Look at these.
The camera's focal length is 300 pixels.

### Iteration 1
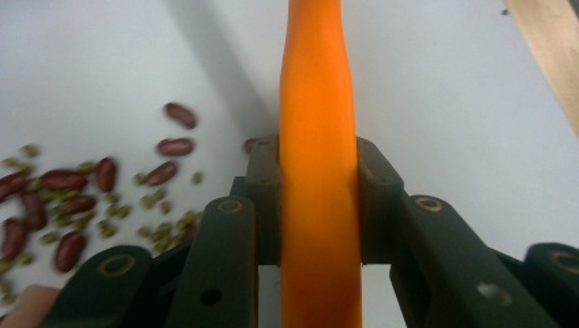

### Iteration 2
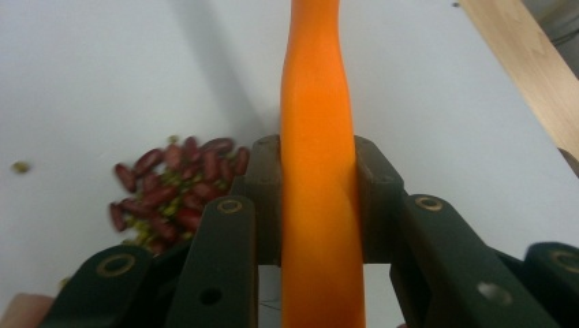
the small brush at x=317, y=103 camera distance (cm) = 7.7
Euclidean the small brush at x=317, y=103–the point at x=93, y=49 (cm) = 13.2
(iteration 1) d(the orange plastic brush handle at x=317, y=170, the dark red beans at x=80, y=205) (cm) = 10.2
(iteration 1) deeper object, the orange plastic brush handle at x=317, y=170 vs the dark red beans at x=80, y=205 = dark red beans
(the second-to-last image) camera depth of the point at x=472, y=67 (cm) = 18.8
